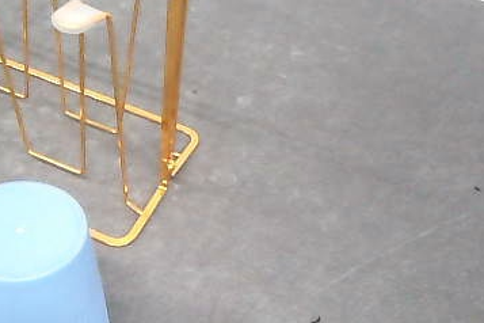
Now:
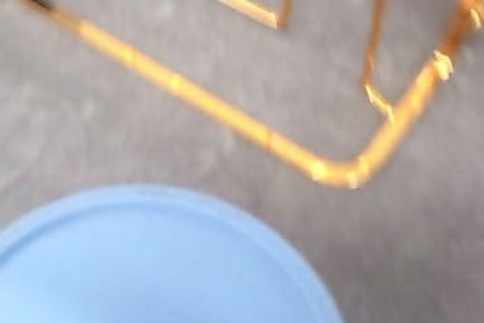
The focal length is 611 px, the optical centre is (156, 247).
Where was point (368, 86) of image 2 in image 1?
[128, 202]
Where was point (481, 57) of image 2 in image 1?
[181, 187]
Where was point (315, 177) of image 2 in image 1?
[106, 242]
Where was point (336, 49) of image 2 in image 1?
[112, 185]
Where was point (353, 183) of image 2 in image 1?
[125, 244]
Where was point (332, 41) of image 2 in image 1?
[109, 182]
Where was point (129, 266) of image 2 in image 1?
[23, 219]
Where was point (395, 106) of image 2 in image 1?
[142, 210]
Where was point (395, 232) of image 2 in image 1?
[147, 265]
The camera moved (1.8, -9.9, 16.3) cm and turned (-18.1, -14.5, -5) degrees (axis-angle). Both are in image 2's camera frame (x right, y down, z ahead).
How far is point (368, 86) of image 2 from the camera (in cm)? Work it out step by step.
In image 1: (128, 202)
Lens distortion: small
Corrected for the turn = (128, 202) rotated by (18.1, 14.5, 5) degrees = (303, -3)
Disparity in y = -3 - 86 = -89 px
Pixels from centre = -3 - 247 = -250 px
Depth = (focal length * move down - pixels from centre * move ahead) / disparity = (611 * (-9.9) - (-250) * 16.3) / (-89) = (-6048.9 - (-4075)) / (-89) = -1973.9 / (-89) = 22.2 cm
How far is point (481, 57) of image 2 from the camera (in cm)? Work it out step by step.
In image 1: (181, 187)
Lens distortion: small
Corrected for the turn = (181, 187) rotated by (18.1, 14.5, 5) degrees = (367, -20)
Disparity in x = 367 - 481 = -114 px
Pixels from centre = 367 - 156 = 211 px
Depth = (focal length * move right - pixels from centre * move ahead) / disparity = (611 * 1.8 - 211 * 16.3) / (-114) = (1099.8 - 3439.3) / (-114) = -2339.5 / (-114) = 20.5 cm
